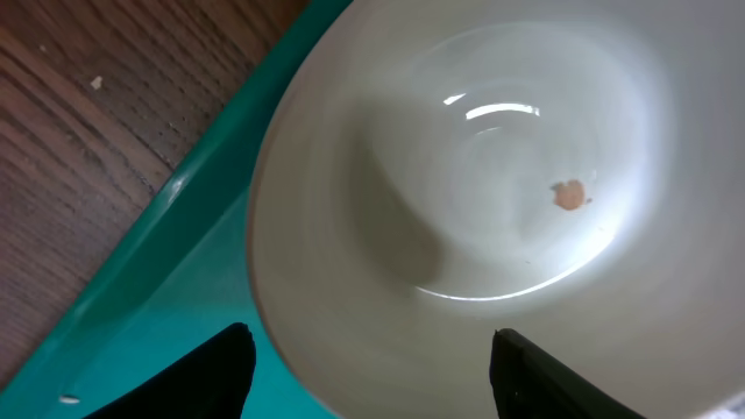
wrist-cam vertical offset from the tool axis to the bowl @ <497, 187> = 28 mm up
TCP lateral offset to the bowl @ <497, 187> = 38 mm right
gripper advance to level with the bowl @ <497, 187> = 34 mm
